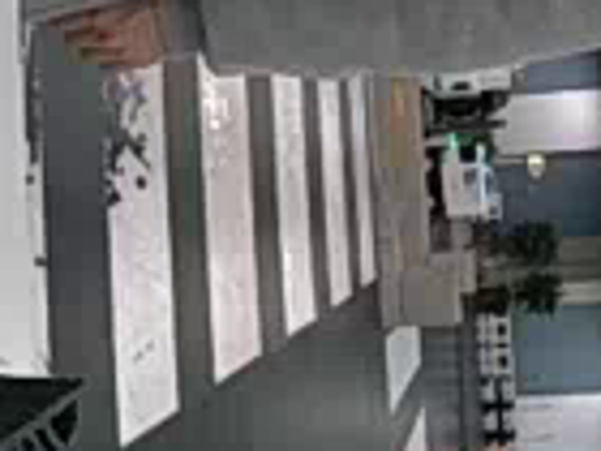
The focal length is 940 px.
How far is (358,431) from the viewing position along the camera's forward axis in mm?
5565

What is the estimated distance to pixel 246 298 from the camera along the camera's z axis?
11.915 feet

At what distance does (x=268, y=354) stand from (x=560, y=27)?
3.220 m

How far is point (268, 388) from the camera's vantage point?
12.594 ft

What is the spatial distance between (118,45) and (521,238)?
10978 mm

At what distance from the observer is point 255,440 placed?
11.941ft

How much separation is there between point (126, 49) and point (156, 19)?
4.2cm

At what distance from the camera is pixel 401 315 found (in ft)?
21.975

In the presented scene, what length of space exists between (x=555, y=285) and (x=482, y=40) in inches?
431.36

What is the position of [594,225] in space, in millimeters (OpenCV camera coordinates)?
(3596, 7, 11094)

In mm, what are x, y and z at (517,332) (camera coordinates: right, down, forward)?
(2655, 1300, 11288)

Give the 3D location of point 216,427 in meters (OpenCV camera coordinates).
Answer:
(-0.261, 0.658, 3.222)

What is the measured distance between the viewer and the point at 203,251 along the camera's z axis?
3193 millimetres

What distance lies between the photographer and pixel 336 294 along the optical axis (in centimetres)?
520.0

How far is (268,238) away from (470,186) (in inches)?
224.35

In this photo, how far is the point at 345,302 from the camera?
537.7 cm

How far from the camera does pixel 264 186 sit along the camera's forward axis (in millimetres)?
3901
